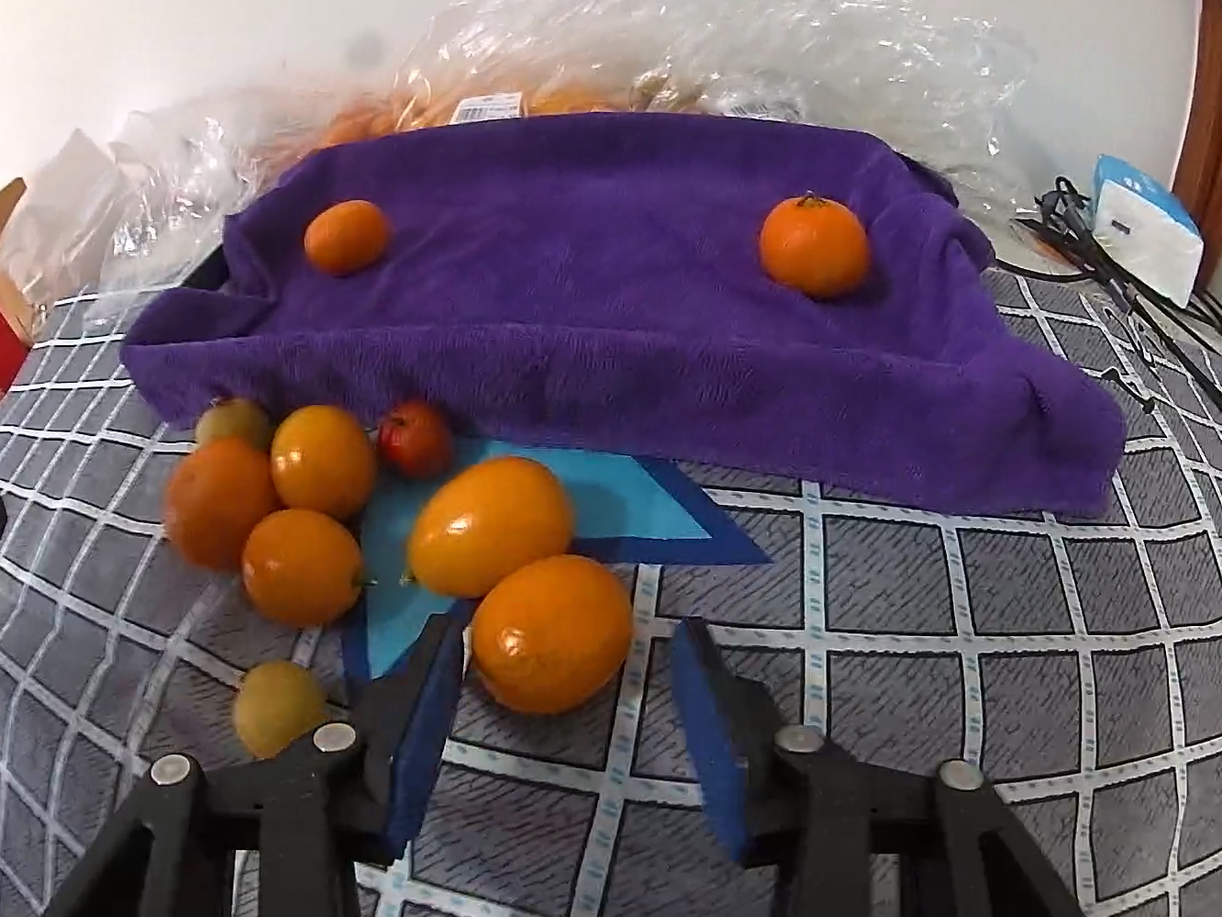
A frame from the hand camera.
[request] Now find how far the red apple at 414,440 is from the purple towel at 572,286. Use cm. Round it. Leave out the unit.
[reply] 9
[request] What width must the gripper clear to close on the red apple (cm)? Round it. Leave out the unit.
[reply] 2
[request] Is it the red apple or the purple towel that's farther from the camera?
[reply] purple towel
